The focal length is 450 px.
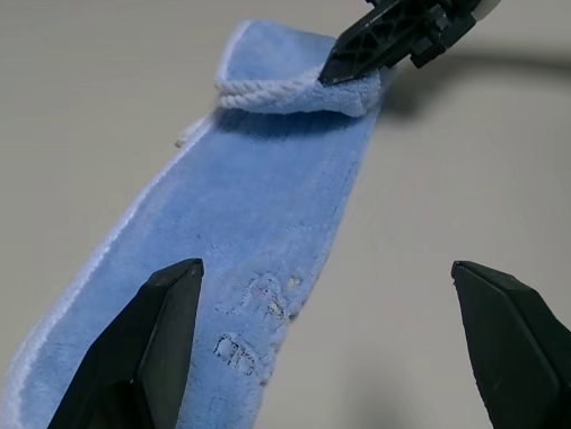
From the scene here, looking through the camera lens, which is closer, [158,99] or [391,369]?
[391,369]

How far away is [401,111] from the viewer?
33.0 cm

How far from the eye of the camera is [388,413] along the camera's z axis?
0.567ft

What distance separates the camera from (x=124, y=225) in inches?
9.55

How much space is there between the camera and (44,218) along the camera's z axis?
0.256 m

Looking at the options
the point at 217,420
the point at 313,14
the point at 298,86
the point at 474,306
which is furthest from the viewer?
the point at 313,14

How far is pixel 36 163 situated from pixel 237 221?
156 millimetres

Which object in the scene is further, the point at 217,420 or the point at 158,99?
the point at 158,99

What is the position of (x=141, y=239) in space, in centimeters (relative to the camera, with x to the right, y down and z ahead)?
(-7.5, 1.3, 23.2)

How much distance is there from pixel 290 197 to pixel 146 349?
178mm

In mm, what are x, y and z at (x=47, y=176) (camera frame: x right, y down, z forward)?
(-152, -24, 284)

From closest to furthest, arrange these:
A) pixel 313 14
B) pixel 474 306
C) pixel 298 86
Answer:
pixel 474 306 → pixel 298 86 → pixel 313 14

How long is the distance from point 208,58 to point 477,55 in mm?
240

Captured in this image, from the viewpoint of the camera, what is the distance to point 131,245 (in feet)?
0.754

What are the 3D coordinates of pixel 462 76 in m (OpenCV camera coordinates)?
(0.145, -0.114, 0.368)

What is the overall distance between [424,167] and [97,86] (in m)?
0.273

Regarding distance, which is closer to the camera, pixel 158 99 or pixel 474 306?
pixel 474 306

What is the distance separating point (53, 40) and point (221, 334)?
15.92 inches

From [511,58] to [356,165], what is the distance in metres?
0.221

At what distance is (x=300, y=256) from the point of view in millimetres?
221

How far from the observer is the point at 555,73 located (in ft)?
1.209

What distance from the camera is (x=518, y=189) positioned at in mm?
264

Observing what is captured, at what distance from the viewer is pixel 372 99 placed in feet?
1.013
